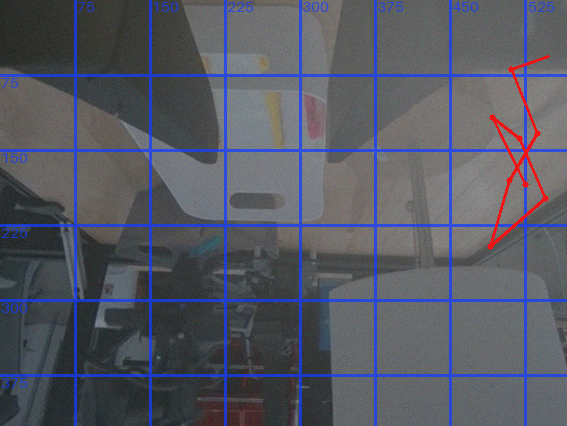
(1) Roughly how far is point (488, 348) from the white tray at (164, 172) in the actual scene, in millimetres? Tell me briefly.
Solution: Roughly 270 mm in a straight line.
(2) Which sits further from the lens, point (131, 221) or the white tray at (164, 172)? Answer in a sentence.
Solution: I'd go with point (131, 221).
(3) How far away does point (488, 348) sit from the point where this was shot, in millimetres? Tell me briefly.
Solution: Roughly 203 mm.
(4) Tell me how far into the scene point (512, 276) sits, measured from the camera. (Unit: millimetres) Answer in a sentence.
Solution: It's roughly 220 mm from the lens.
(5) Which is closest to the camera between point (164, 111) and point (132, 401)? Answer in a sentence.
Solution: Point (164, 111) is nearer the lens.
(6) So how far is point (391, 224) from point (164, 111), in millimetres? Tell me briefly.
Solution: roughly 563 mm
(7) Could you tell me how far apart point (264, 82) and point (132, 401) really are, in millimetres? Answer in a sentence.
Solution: They're about 382 mm apart.
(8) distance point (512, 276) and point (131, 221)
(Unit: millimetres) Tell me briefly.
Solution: Estimated: 449 mm.
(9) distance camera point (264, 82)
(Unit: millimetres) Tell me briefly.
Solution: 223 mm or so.
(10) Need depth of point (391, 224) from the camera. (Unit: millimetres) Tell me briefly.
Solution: Roughly 602 mm from the viewpoint.
